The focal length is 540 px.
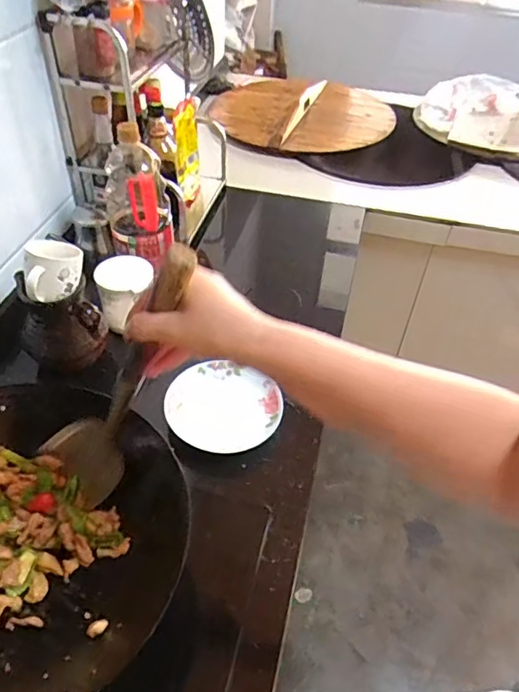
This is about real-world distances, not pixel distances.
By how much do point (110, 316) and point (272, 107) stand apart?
3.375ft

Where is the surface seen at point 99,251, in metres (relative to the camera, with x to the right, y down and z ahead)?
(-0.313, -0.184, 1.057)

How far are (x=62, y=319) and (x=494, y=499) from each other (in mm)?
653

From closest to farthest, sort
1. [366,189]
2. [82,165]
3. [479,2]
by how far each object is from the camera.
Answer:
[82,165]
[366,189]
[479,2]

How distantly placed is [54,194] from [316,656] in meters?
1.207

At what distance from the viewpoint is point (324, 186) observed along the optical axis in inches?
54.04

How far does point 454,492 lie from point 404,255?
1074mm

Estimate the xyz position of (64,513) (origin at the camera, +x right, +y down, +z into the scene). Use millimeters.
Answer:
(-217, 187, 590)

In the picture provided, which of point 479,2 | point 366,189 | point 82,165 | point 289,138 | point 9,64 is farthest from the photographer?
point 479,2

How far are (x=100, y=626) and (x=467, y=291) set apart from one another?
4.303 ft

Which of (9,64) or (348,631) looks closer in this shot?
(9,64)

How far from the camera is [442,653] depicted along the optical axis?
1362 mm

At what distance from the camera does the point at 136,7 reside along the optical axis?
1.017 m

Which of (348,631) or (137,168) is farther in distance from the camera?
(348,631)

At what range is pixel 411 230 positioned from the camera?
130.0cm

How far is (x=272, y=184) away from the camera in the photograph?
1.343m

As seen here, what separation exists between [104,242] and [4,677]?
75.7 centimetres

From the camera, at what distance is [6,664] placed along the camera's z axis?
1.628 ft

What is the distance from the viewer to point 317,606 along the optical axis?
1.379 meters

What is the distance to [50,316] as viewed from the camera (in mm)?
806

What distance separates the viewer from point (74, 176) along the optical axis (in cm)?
105.9

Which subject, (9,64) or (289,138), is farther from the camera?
(289,138)

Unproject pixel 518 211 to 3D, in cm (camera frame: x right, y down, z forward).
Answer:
(62.4, -32.2, 132.3)
